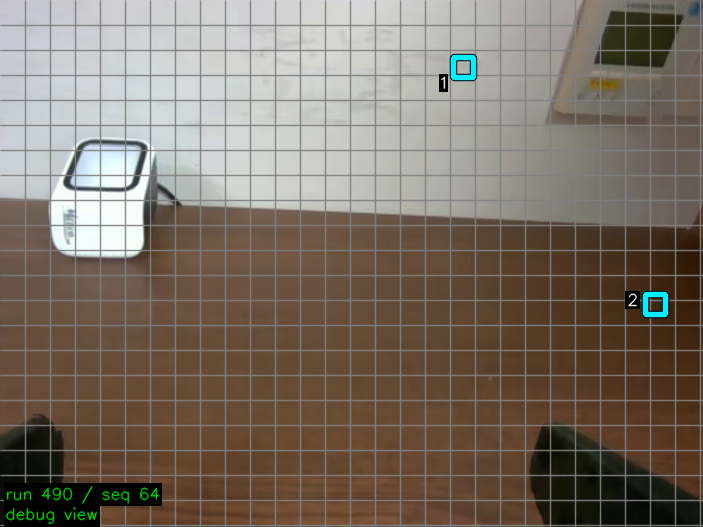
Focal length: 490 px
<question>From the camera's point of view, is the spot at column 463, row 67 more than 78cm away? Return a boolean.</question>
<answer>false</answer>
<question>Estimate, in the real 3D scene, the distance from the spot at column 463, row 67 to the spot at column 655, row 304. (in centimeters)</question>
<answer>Straight-line distance, the spot at column 463, row 67 to the spot at column 655, row 304: 31.7cm.</answer>
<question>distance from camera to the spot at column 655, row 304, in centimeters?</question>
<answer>The camera sees the spot at column 655, row 304 at a depth of 51.9cm.</answer>
